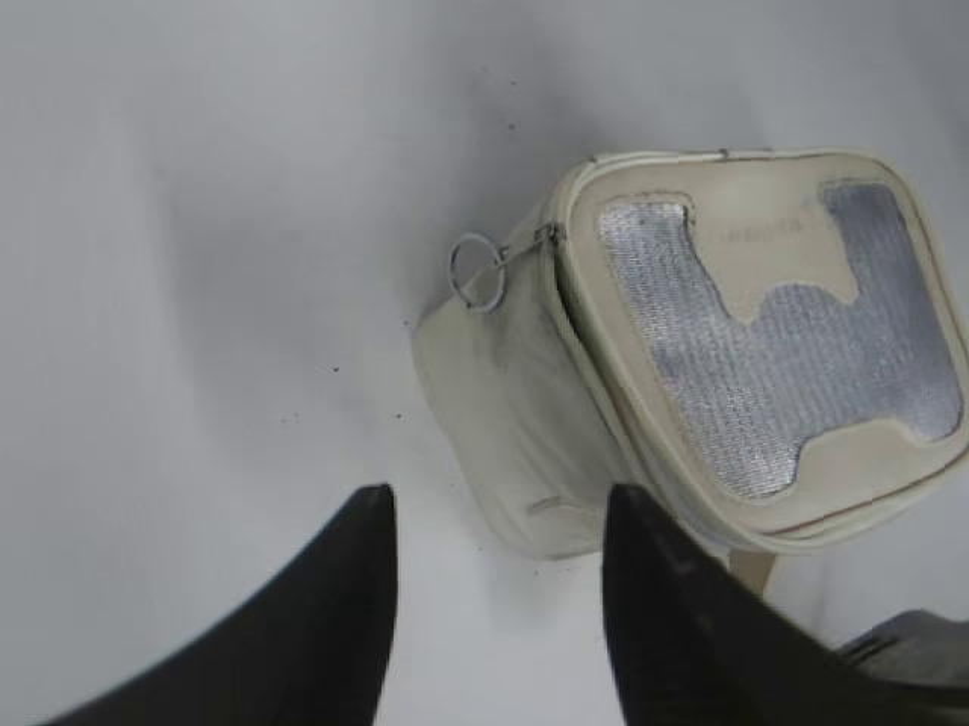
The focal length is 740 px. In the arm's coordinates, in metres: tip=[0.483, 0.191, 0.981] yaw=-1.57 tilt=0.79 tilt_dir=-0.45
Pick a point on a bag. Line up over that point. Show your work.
Bag: pixel (721, 331)
Where the gripper would land: (279, 574)
Offset right in the image ≈ 0.122 m
Offset up in the image ≈ 0.082 m
Image right, in the arm's axes = (cos(yaw), sin(yaw)) = (cos(-1.57), sin(-1.57)) = (0.001, -1.000)
Image up, in the arm's axes = (-sin(yaw), cos(yaw)) = (1.000, 0.001)
Move = offset right * image right + offset up * image up = 0.122 * (0.001, -1.000) + 0.082 * (1.000, 0.001) = (0.082, -0.122) m
New position = tip + move = (0.483, 0.191) + (0.082, -0.122) = (0.565, 0.069) m
Length of the move = sqrt(0.082^2 + (-0.122)^2) = 0.147 m
Lined up before the move (within 0.02 m)? 0.147 >= 0.02, so no
